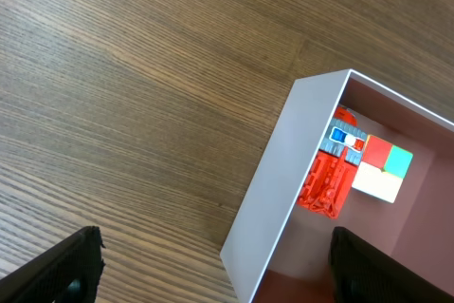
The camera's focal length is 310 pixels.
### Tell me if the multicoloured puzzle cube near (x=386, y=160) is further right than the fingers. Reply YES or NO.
YES

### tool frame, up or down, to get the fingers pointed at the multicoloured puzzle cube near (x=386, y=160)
down

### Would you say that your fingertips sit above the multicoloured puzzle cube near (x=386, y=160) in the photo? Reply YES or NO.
NO

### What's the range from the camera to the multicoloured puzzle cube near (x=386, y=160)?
27.1 cm

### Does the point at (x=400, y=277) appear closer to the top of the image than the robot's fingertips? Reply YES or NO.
NO

